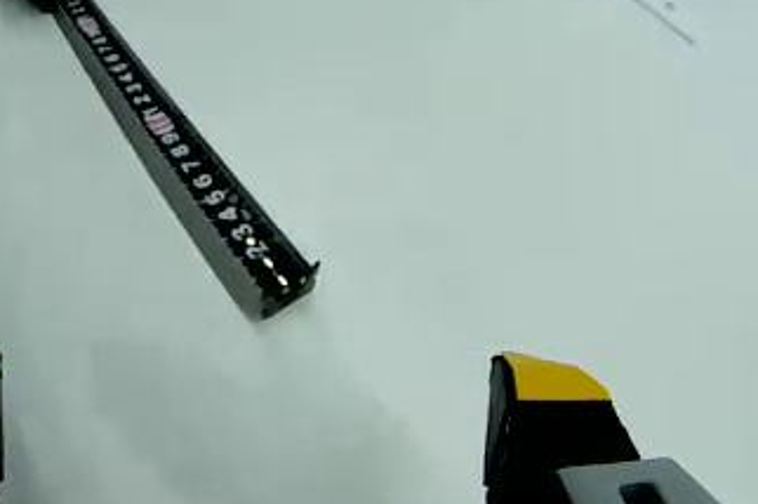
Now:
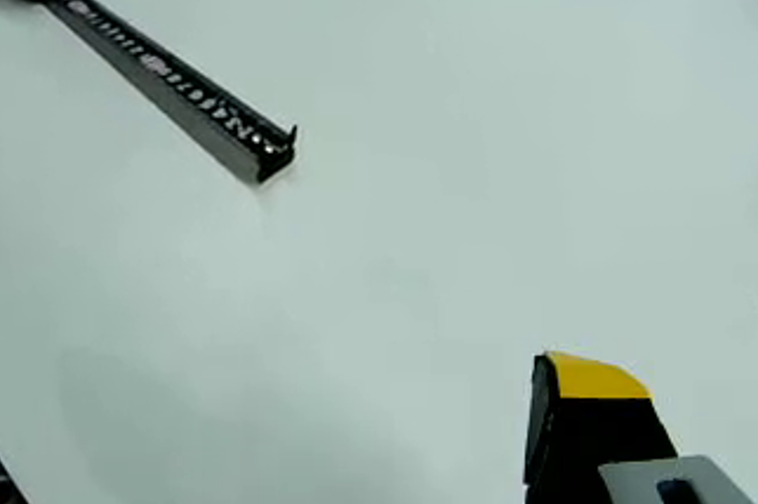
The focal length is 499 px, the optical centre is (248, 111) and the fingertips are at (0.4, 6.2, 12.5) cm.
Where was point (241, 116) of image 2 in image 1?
[254, 223]
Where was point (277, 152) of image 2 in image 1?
[292, 284]
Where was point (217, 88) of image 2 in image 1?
[231, 176]
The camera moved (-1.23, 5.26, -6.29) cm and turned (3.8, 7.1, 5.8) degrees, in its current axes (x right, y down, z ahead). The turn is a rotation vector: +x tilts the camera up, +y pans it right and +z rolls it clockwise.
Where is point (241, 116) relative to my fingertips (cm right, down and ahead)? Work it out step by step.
Same point in image 1: (254, 223)
Lens distortion: small
Without the rotation = (254, 223) rotated by (-3.8, -7.1, -5.8) degrees = (205, 261)
Shift in y = 261 - 116 = 145 px
Pixels from centre = 261 - 111 = 150 px
Depth = (focal length · move down - pixels from centre · move ahead) / shift = (499 · 5.26 - 150 · (-6.29)) / 145 = (2624.74 - (-943.5)) / 145 = 3568.24 / 145 = 24.6 cm
Right of the camera = (x - centre x) · depth / focal length = (241 - 248) · 24.6 / 499 = -0.3 cm
Down from the camera = (y - centre y) · depth / focal length = (116 - 111) · 24.6 / 499 = 0.2 cm
Offset = (right, down, depth) - fingertips = (-0.3, 0.2, 24.6) - (0.4, 6.2, 12.5) = (-0.7, -6.0, 12.1) cm
If I closed now, would that point be between the fingertips? no
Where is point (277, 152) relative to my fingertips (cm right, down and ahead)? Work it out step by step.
Same point in image 1: (292, 284)
Lens distortion: small
Without the rotation = (292, 284) rotated by (-3.8, -7.1, -5.8) degrees = (250, 319)
Shift in y = 319 - 152 = 167 px
Pixels from centre = 319 - 111 = 208 px
Depth = (focal length · move down - pixels from centre · move ahead) / shift = (499 · 5.26 - 208 · (-6.29)) / 167 = (2624.74 - (-1308.32)) / 167 = 3933.06 / 167 = 23.6 cm
Right of the camera = (x - centre x) · depth / focal length = (277 - 248) · 23.6 / 499 = 1.4 cm
Down from the camera = (y - centre y) · depth / focal length = (152 - 111) · 23.6 / 499 = 1.9 cm
Offset = (right, down, depth) - fingertips = (1.4, 1.9, 23.6) - (0.4, 6.2, 12.5) = (1.0, -4.3, 11.1) cm
If I closed now, would that point be between the fingertips? no
